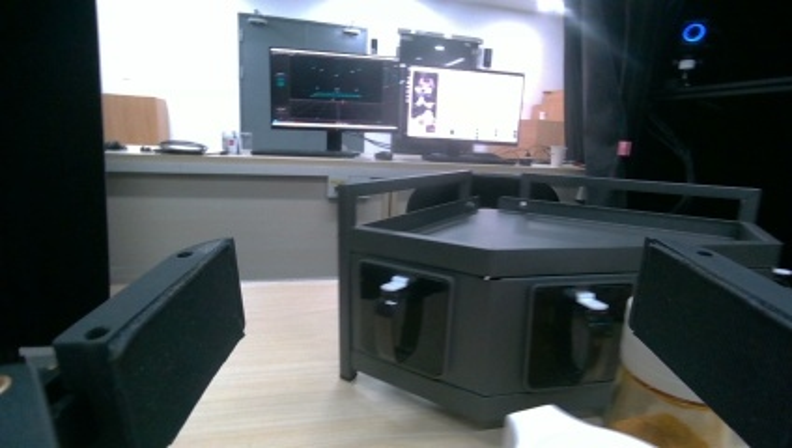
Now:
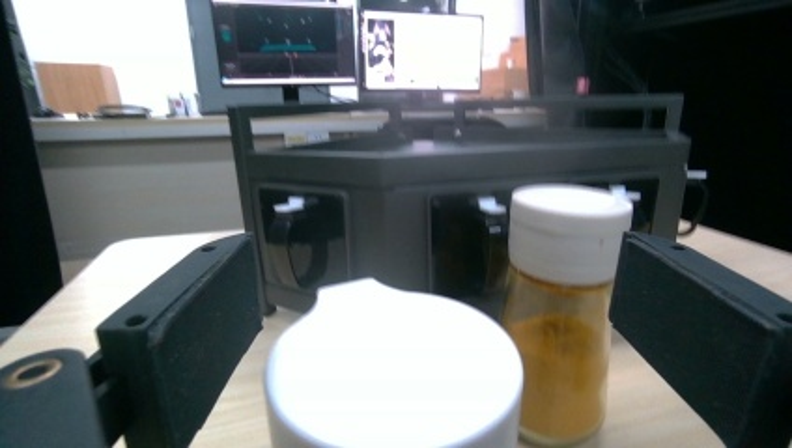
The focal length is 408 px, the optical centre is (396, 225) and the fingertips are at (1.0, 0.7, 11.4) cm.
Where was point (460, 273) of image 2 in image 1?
[550, 354]
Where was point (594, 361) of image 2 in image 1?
out of view
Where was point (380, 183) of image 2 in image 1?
[488, 273]
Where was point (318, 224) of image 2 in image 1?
[414, 300]
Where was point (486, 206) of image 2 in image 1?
[586, 300]
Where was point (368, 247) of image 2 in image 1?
[469, 331]
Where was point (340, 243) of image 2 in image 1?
[439, 323]
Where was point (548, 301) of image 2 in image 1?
[662, 407]
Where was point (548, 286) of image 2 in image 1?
[663, 395]
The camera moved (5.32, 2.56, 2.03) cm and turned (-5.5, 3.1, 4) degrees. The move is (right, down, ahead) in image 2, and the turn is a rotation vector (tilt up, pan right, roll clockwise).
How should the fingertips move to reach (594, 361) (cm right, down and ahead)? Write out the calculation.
In image 1: out of view, so can't triangulate
Estimated depth ≈ 19.8 cm
Right of the camera = (x - centre x) × depth / focal length = (594 - 396) × 19.8 / 408 = 9.6 cm
Down from the camera = (y - centre y) × depth / focal length = (361 - 225) × 19.8 / 408 = 6.6 cm
Offset = (right, down, depth) - fingertips = (9.6, 6.6, 19.8) - (1.0, 0.7, 11.4) = (8.6, 5.9, 8.4) cm
Between the fingers? no
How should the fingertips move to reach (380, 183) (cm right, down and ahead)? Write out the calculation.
In image 1: (488, 273)
Lens distortion: small
Corrected for the turn = (488, 273) rotated by (5.5, -3.1, -4) degrees = (466, 228)
Disparity in x = 466 - 380 = 86 px
Pixels from centre = 466 - 396 = 70 px
Depth = (focal length × move right - pixels from centre × move ahead) / disparity = (408 × 5.32 - 70 × 2.03) / 86 = (2170.56 - 142.1) / 86 = 2028.46 / 86 = 23.6 cm
Right of the camera = (x - centre x) × depth / focal length = (380 - 396) × 23.6 / 408 = -0.9 cm
Down from the camera = (y - centre y) × depth / focal length = (183 - 225) × 23.6 / 408 = -2.4 cm
Offset = (right, down, depth) - fingertips = (-0.9, -2.4, 23.6) - (1.0, 0.7, 11.4) = (-1.9, -3.1, 12.2) cm
Between the fingers? no
